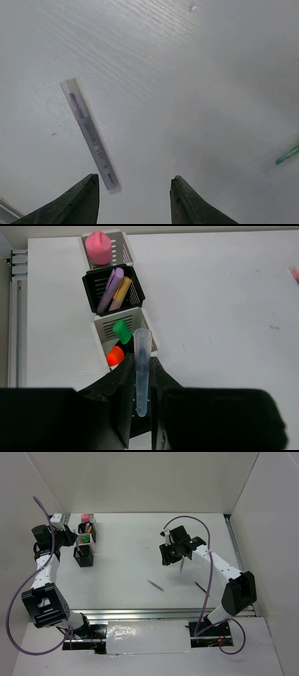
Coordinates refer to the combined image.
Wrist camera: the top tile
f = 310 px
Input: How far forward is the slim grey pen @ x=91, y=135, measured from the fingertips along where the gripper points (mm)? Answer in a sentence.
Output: Measured along the approach axis, the fingertips are short of the slim grey pen @ x=91, y=135 by 112 mm.
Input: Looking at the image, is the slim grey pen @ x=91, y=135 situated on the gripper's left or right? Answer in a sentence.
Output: Measured against the claw, the slim grey pen @ x=91, y=135 lies left.
